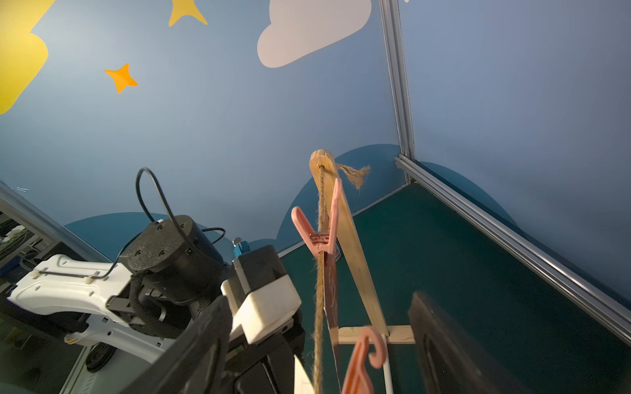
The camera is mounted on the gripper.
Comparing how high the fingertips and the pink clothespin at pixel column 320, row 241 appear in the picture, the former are lower.
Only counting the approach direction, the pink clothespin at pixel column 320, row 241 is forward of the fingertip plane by 73 mm.
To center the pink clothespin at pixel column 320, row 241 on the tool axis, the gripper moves 3 mm right and 25 mm down.
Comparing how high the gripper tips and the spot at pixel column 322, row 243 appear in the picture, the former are lower.
